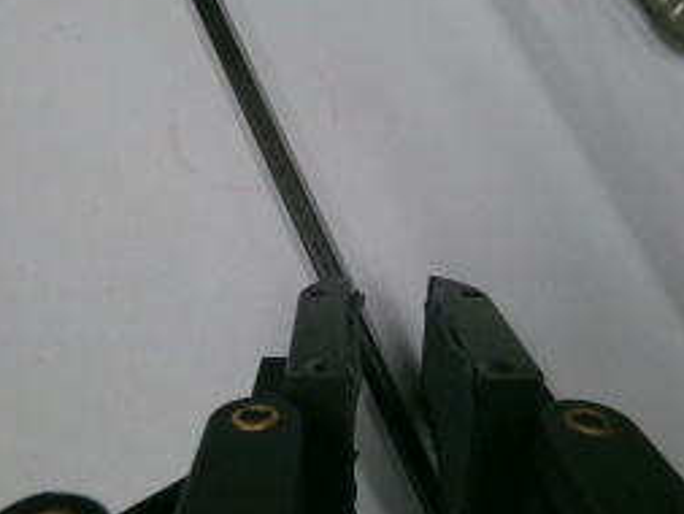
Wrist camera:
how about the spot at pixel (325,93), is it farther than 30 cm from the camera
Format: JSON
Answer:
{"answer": false}
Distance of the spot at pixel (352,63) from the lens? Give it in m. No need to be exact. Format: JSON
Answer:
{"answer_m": 0.14}
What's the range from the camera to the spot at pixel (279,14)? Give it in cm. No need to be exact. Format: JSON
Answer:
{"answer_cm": 15}
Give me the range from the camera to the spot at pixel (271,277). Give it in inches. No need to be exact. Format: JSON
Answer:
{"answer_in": 5}
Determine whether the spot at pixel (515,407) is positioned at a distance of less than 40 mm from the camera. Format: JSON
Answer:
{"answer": false}
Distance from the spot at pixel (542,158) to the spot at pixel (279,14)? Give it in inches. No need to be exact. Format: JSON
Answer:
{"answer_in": 3}
